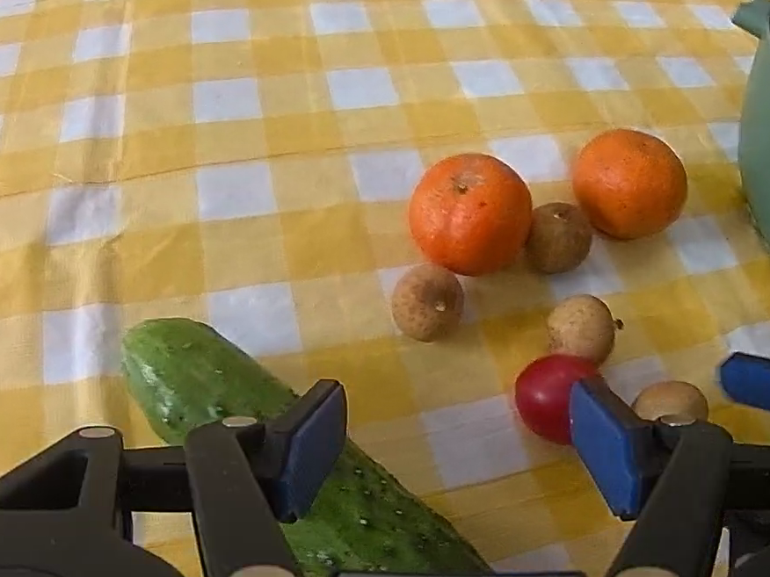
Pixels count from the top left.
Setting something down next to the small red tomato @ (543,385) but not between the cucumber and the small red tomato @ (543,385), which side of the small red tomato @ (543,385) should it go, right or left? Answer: right
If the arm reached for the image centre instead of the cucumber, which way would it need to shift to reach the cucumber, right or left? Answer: left
